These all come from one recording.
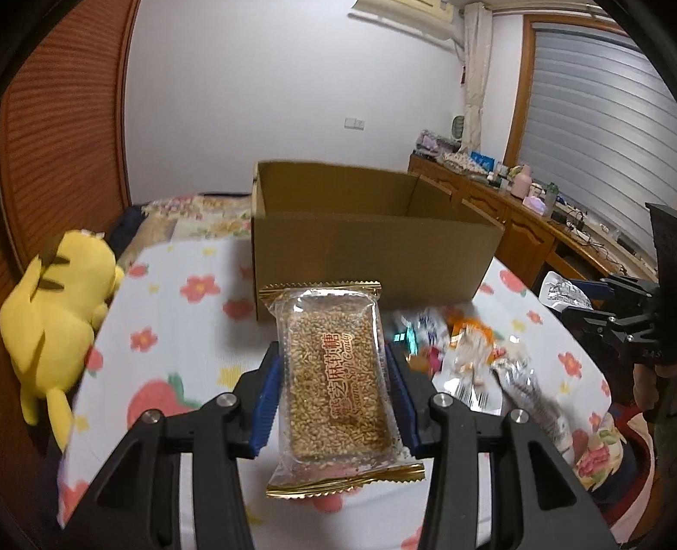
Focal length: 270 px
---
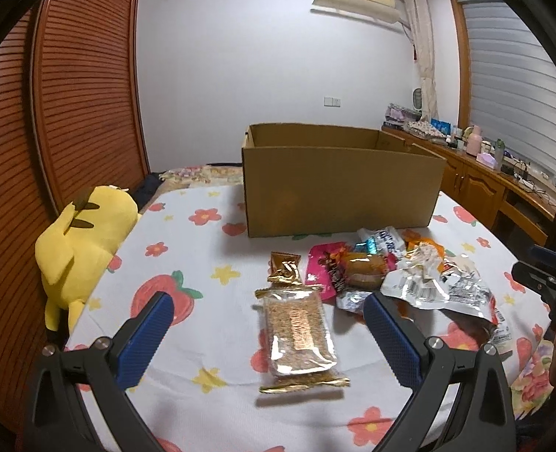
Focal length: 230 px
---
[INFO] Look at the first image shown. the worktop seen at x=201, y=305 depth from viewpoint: 27.5 centimetres
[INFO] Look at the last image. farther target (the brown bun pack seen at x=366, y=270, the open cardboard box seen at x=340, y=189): the open cardboard box
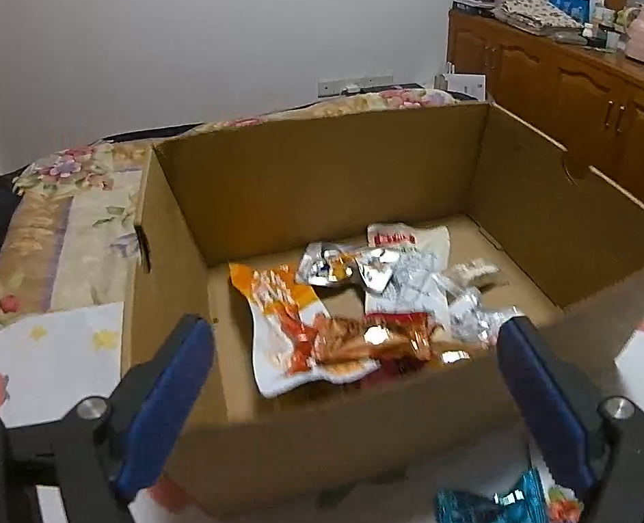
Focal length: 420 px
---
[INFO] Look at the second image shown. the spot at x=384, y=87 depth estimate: 183.9 centimetres
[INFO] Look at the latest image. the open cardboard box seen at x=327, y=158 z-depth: 33.8 centimetres
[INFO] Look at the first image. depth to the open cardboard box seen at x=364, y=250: 24.7 centimetres
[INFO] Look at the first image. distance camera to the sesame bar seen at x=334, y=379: 10.3 centimetres
